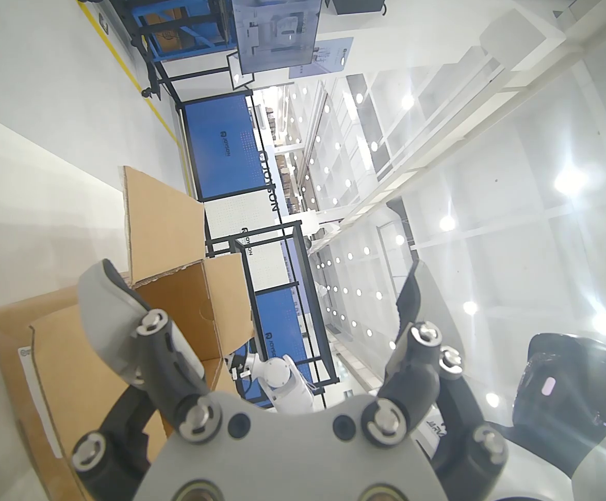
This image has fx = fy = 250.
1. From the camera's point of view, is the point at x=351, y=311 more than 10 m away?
No.
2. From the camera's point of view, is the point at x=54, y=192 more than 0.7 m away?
No.
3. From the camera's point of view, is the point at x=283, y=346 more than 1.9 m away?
Yes.
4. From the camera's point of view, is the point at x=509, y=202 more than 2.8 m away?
Yes.
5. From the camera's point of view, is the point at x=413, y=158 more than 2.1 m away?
Yes.
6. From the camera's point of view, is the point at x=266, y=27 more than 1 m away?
Yes.
